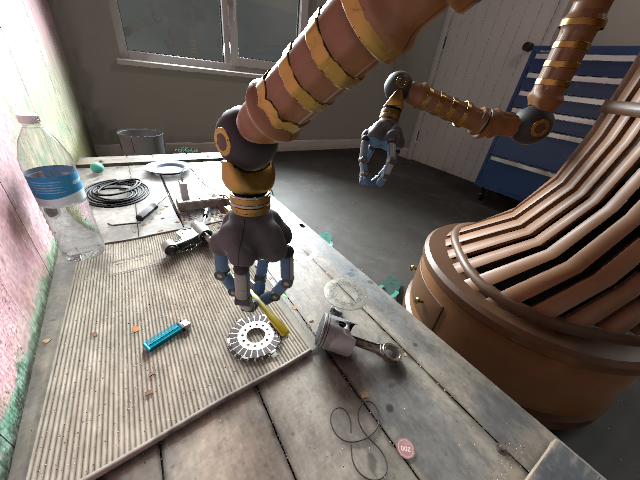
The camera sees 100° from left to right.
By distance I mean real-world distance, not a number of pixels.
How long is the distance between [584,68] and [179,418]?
7.316 ft

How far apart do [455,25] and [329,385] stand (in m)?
3.015

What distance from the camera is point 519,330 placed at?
1.890ft

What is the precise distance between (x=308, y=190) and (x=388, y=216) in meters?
0.579

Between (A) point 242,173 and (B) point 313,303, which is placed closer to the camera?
(A) point 242,173

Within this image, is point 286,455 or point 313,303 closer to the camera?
point 286,455

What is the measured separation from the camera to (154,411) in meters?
0.398

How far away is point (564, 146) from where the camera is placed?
154.3 centimetres

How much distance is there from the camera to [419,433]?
1.364ft

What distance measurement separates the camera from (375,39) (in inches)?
7.63

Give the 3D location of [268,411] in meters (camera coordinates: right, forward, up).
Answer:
(-0.080, 0.418, -0.268)

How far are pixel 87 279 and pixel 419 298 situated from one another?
2.847 feet

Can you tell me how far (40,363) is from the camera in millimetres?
441

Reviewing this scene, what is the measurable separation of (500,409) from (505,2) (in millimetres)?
2776

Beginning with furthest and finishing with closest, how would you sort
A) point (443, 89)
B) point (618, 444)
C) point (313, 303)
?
1. point (443, 89)
2. point (618, 444)
3. point (313, 303)

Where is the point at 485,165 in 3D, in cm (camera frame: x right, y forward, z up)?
(118.5, 191.6, 53.3)

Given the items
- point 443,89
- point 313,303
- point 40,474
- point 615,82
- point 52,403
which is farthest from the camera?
point 443,89

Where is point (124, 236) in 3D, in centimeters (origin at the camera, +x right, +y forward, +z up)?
(-55.7, 76.3, 1.0)

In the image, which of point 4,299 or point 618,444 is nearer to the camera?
point 4,299

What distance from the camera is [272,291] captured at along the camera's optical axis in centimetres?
49.0

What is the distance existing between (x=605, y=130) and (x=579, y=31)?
255 millimetres

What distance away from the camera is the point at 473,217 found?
1778mm

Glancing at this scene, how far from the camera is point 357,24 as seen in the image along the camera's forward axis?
18.9 centimetres
